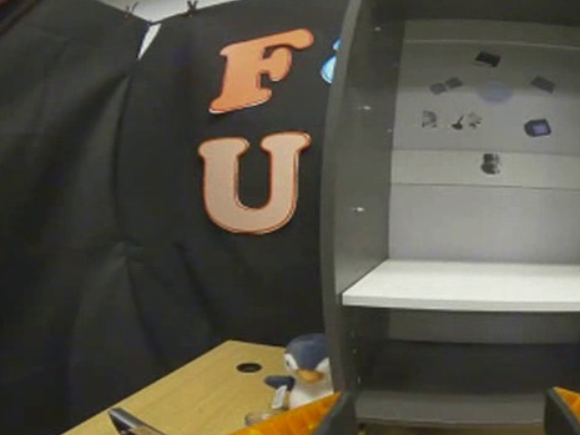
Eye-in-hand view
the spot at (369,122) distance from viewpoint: 22.0 in.
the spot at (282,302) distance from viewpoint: 42.3 in.
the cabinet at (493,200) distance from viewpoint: 25.7 in.
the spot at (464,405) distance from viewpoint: 18.4 in.
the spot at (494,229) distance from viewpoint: 25.8 in.
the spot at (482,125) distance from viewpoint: 26.0 in.
